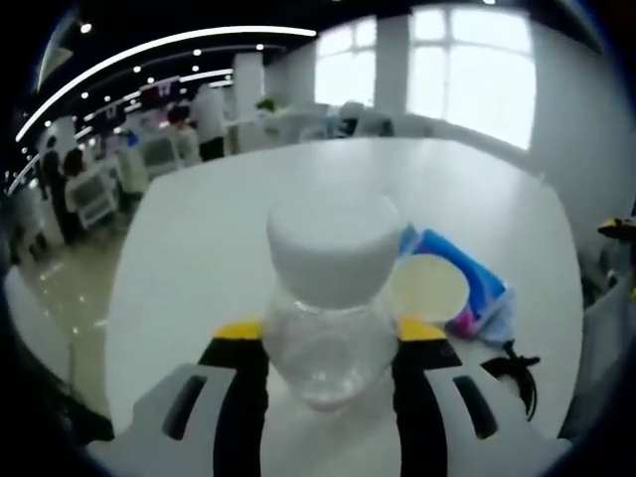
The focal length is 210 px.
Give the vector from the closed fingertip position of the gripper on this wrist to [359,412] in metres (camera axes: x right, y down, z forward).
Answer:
(0.030, 0.100, 0.004)

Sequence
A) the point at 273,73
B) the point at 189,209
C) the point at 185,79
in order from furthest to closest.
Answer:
1. the point at 273,73
2. the point at 185,79
3. the point at 189,209

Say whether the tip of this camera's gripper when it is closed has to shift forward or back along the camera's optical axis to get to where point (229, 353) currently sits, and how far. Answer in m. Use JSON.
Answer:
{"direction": "back", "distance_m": 0.050}

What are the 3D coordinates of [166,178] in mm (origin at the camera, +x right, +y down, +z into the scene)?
(-588, -203, 590)

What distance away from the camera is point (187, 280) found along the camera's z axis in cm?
23.9

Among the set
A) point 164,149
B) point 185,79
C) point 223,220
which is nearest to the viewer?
point 223,220

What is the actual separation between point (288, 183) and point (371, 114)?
2047mm

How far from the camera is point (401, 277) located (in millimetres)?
154

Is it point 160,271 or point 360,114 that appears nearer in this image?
point 160,271

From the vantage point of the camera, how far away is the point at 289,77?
4251 millimetres

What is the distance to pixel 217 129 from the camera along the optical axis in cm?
192.6

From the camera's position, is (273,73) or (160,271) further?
(273,73)

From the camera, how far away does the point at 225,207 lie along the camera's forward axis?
0.406 m

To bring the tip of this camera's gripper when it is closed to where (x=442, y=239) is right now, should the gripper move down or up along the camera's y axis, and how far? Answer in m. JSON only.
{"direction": "up", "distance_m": 0.043}

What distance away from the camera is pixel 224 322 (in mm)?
197

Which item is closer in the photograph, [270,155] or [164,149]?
[270,155]

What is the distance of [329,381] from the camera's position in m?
0.080

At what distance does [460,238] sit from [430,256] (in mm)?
230

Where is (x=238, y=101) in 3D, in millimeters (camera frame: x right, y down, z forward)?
(-2122, -3184, 4051)

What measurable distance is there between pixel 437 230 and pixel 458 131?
97.25 inches

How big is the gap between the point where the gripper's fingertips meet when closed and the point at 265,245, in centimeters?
20.8

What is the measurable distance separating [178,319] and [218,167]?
59.6 cm

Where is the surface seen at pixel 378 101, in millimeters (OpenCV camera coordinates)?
(797, -2056, 2763)

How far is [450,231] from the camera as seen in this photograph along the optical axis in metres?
0.357

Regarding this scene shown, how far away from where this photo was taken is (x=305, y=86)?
399.6cm

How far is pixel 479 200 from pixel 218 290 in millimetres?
662

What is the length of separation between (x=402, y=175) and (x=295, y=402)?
618 millimetres
